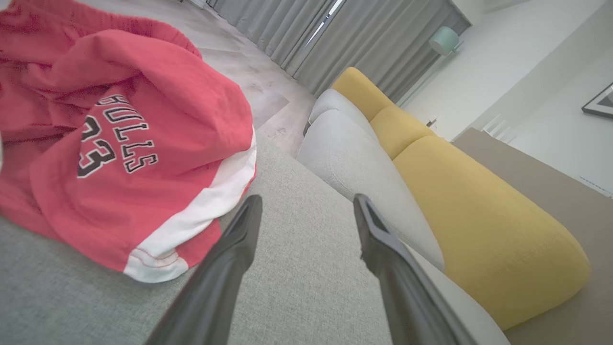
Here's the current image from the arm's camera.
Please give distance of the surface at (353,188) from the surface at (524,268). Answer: 0.57 meters
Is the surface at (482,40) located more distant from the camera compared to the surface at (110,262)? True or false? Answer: true
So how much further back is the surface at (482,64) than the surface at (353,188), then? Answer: 1.49 meters
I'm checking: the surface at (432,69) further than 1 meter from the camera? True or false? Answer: true
